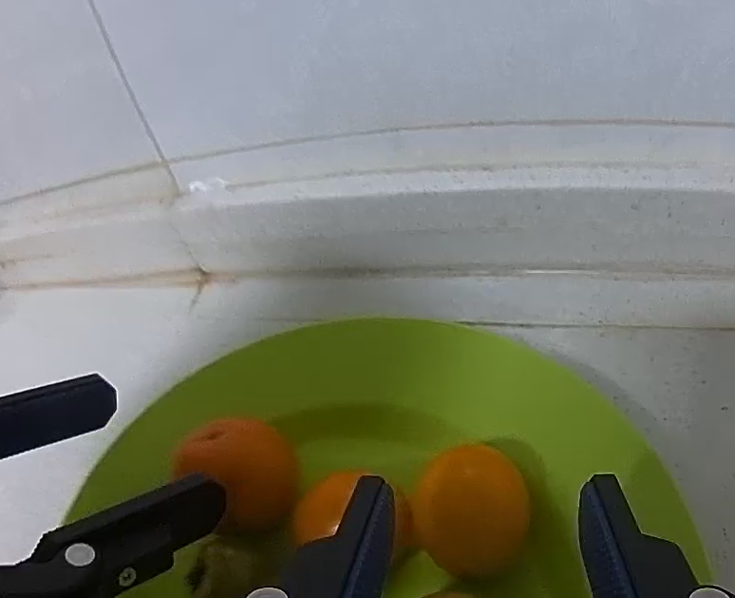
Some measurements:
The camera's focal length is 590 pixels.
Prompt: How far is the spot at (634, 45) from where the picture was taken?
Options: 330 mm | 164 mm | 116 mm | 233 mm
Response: 164 mm

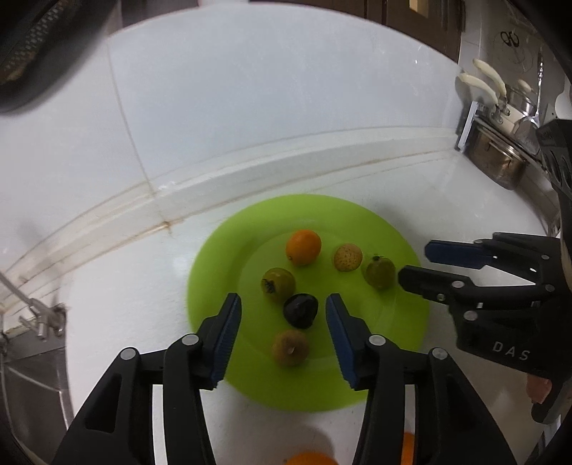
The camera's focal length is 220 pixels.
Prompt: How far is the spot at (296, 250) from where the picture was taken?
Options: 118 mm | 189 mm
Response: 189 mm

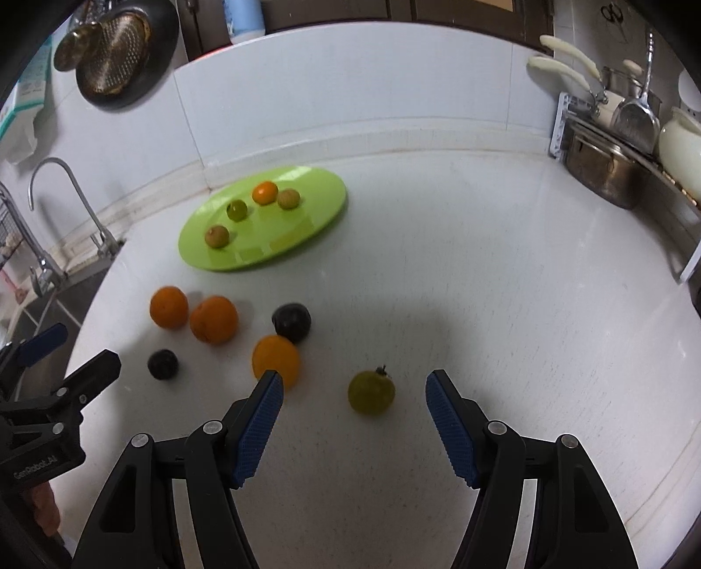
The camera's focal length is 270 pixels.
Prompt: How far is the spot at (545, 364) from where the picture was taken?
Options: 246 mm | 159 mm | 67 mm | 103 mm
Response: 159 mm

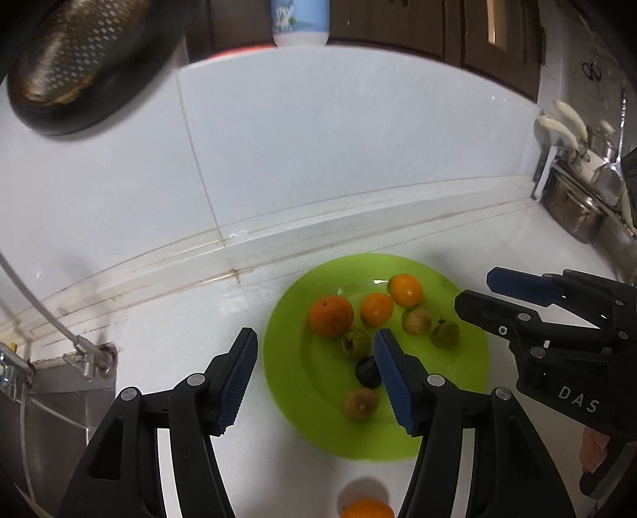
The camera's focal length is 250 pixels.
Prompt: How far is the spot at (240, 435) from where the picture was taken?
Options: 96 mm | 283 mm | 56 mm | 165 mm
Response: 165 mm

